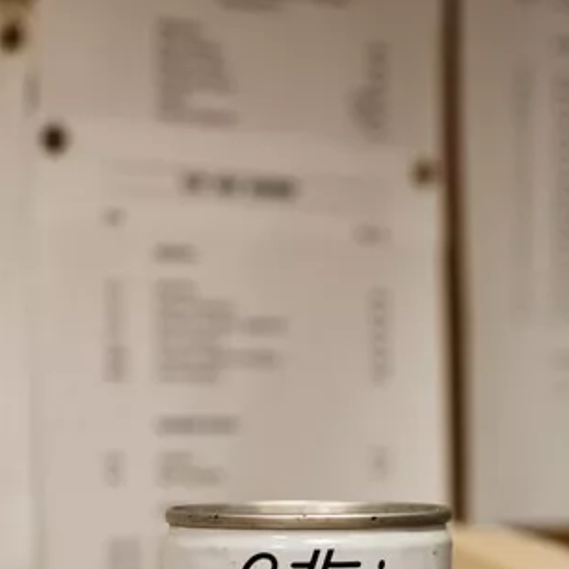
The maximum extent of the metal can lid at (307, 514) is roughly 6.3 cm.
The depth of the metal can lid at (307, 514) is 74.9 cm.
